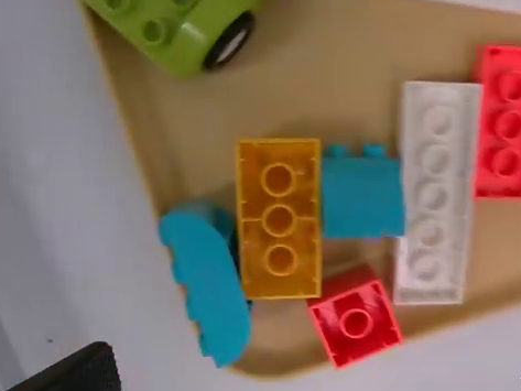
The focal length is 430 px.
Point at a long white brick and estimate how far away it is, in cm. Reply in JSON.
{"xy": [434, 192], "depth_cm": 18.5}
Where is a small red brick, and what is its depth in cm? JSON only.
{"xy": [355, 318], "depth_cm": 18.7}
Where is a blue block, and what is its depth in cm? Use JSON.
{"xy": [362, 197], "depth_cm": 16.5}
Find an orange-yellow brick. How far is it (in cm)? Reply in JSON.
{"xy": [250, 171], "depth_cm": 16.9}
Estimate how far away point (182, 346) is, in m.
0.202
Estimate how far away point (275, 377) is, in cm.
20.5
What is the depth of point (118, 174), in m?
0.185
